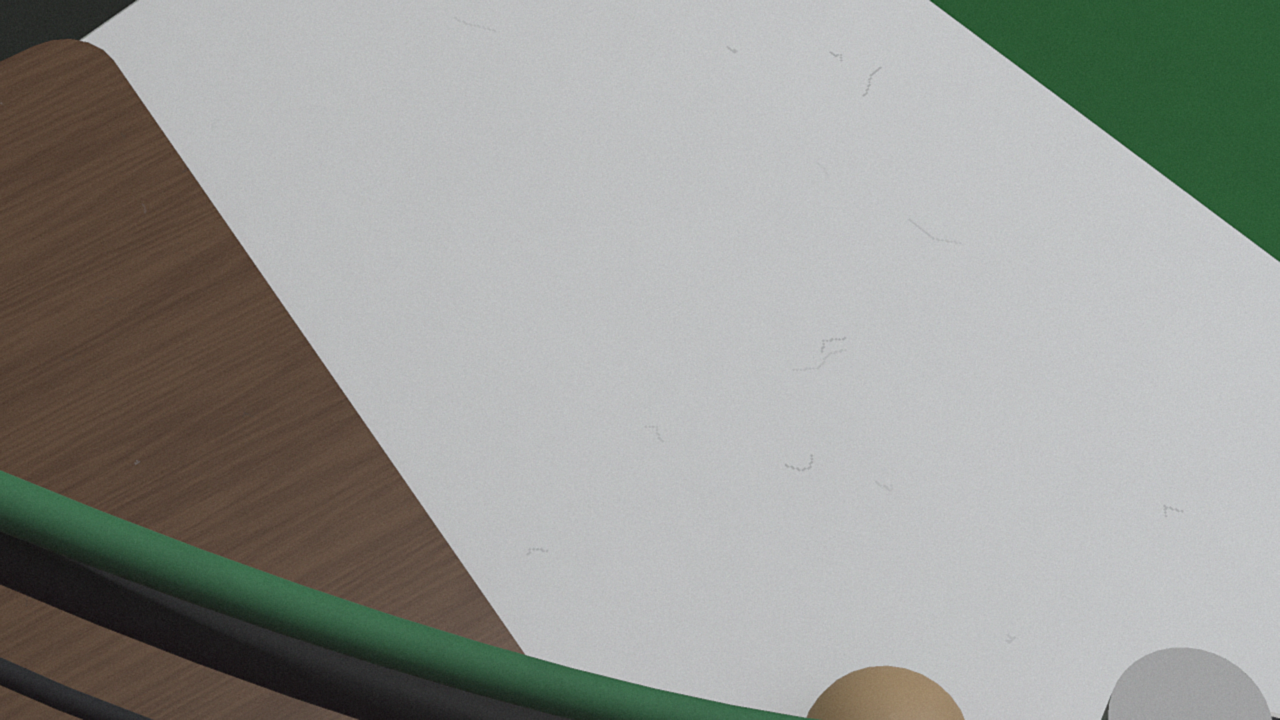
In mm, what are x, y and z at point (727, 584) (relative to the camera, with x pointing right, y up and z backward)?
(22, -56, -655)

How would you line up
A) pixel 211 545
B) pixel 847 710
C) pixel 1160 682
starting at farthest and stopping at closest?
pixel 211 545, pixel 847 710, pixel 1160 682

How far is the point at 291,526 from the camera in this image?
66.0cm

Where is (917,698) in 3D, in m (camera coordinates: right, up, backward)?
(0.063, -0.077, -0.598)

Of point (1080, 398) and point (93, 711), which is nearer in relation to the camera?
point (93, 711)

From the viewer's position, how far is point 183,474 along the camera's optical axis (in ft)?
2.189

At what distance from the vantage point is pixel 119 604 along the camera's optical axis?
0.402 m

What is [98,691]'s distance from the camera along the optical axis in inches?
25.01

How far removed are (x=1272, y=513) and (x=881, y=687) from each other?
131 mm

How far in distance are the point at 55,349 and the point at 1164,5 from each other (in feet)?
3.843

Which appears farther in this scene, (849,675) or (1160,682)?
(849,675)

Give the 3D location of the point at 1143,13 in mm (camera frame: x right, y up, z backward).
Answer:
(328, 225, -1719)

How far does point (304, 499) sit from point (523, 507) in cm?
5.5

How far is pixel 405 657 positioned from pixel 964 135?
0.358m

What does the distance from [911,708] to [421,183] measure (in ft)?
0.699

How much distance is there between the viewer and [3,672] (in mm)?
430

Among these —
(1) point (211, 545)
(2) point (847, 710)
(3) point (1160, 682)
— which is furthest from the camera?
(1) point (211, 545)

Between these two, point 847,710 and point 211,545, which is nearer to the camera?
point 847,710

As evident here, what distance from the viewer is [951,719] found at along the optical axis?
0.600 m

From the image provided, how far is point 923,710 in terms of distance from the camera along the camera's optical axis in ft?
1.957

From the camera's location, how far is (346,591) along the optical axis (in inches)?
25.62

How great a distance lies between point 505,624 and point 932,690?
11.0 cm

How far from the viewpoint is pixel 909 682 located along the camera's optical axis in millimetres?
602
